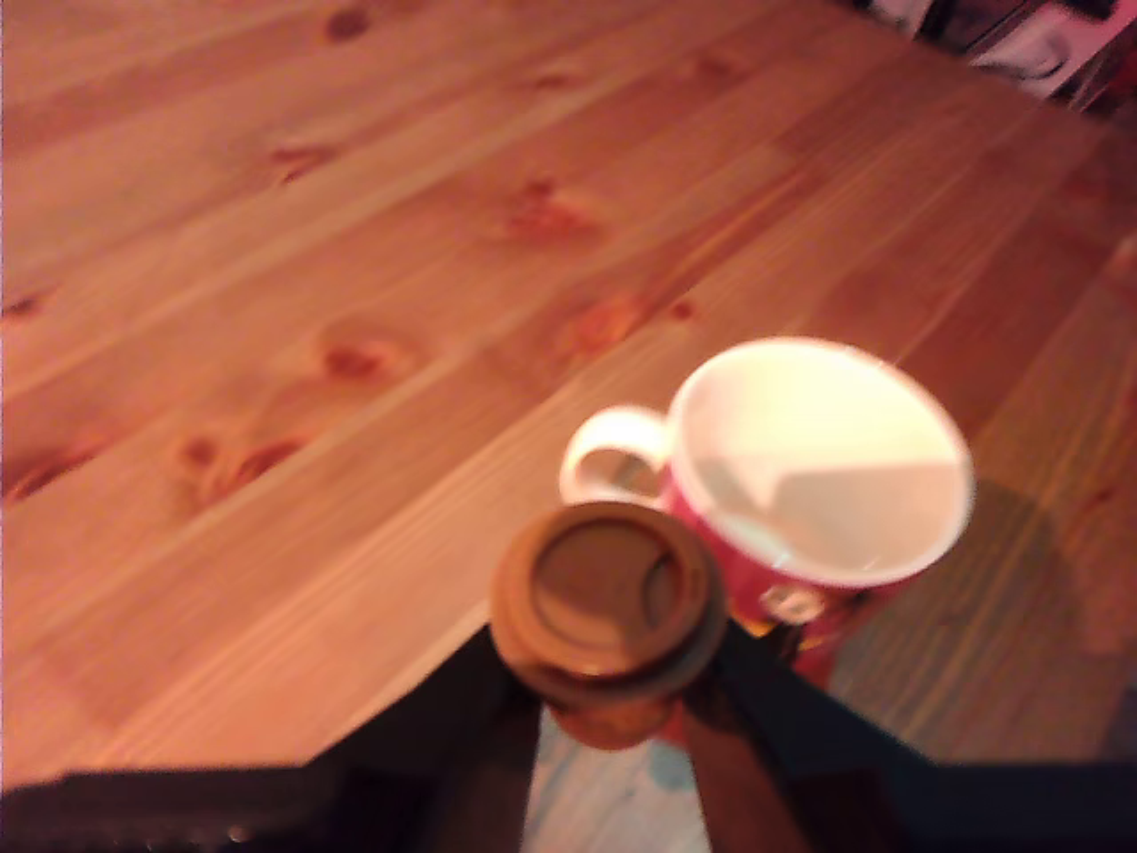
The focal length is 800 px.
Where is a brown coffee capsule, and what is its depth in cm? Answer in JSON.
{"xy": [606, 599], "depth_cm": 10.2}
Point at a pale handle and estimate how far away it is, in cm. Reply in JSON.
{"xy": [633, 430], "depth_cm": 23.0}
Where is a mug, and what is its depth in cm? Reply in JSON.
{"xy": [819, 471], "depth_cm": 24.2}
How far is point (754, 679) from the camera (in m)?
0.094
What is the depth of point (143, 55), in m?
0.472
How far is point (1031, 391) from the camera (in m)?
0.372
